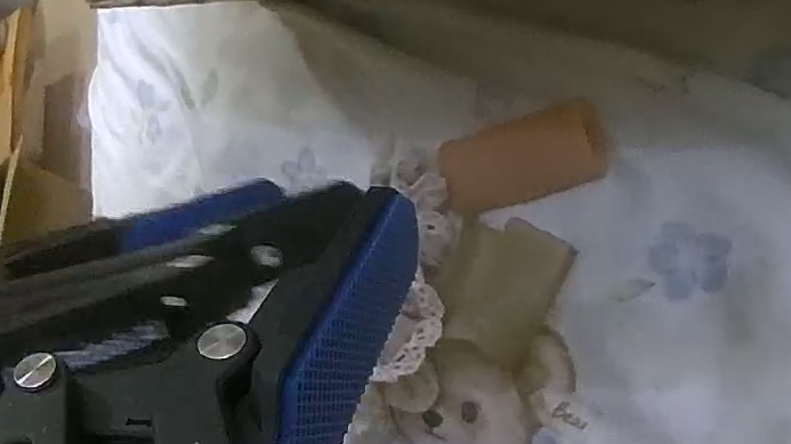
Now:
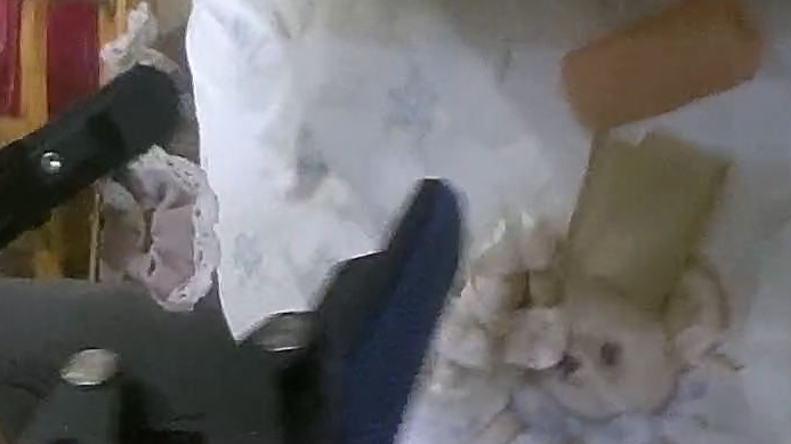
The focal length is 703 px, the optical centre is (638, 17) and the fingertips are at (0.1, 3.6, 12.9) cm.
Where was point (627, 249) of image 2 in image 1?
[488, 318]
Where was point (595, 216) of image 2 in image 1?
[462, 287]
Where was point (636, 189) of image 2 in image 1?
[500, 266]
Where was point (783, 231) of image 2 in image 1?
[625, 308]
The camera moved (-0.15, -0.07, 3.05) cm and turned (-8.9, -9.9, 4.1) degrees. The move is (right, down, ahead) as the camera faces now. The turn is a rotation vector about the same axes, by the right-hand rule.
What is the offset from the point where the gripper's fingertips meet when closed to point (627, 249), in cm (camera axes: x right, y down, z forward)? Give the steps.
Same point in image 1: (488, 318)
Lens distortion: too large to triangulate
Depth ≈ 17.0 cm
Right of the camera ≈ -0.3 cm
Down from the camera ≈ 5.8 cm
Offset = (right, down, depth) − fingertips = (-0.3, 5.8, 17.0) − (0.1, 3.6, 12.9) = (-0.4, 2.2, 4.1) cm
Between the fingers? no
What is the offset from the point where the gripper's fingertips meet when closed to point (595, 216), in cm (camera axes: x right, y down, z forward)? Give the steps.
Same point in image 1: (462, 287)
Lens distortion: too large to triangulate
Depth ≈ 17.7 cm
Right of the camera = (x − centre x) × depth / focal length = (595 − 638) × 17.7 / 703 = -1.1 cm
Down from the camera = (y − centre y) × depth / focal length = (216 − 17) × 17.7 / 703 = 5.0 cm
Offset = (right, down, depth) − fingertips = (-1.1, 5.0, 17.7) − (0.1, 3.6, 12.9) = (-1.2, 1.4, 4.8) cm
Between the fingers? no
